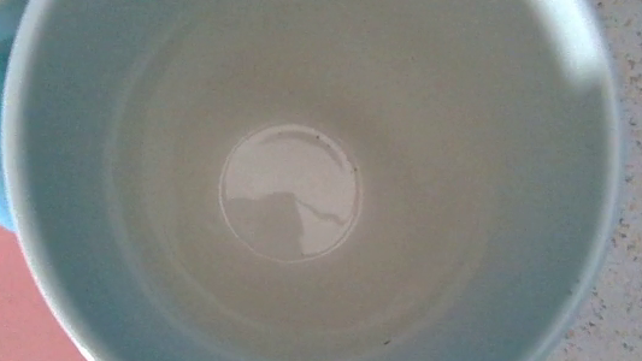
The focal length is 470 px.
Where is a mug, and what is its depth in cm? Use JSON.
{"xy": [313, 176], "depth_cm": 13.1}
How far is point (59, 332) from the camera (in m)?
0.18
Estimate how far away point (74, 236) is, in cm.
6.2
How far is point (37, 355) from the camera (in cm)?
17.7
